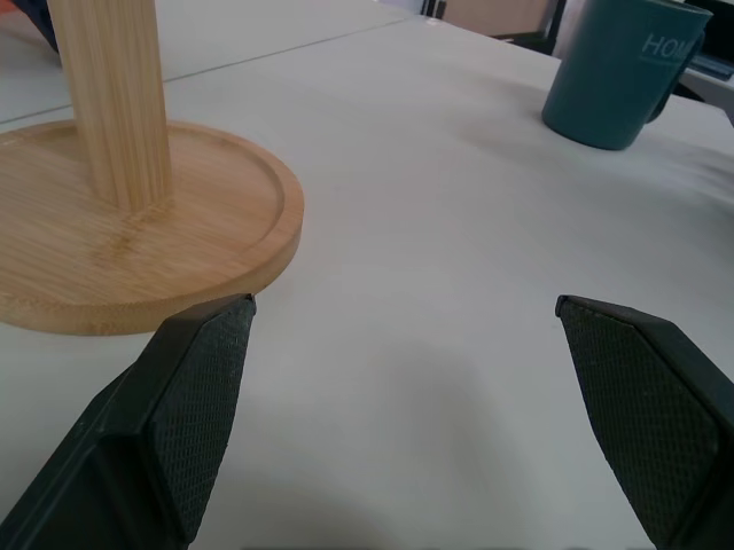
Taking depth into account, pixel (91, 256) and pixel (460, 526) are 5.5 in apart.
Pixel (526, 146) appears at a camera distance of 12.5 in.
Relative to the camera, pixel (297, 165) is deeper than pixel (460, 526) by 5.0 in.
Comparing pixel (668, 144) with pixel (91, 256), the nearer to the camera is pixel (91, 256).
Along the camera's viewing axis, pixel (585, 132) is 13.2 in out.
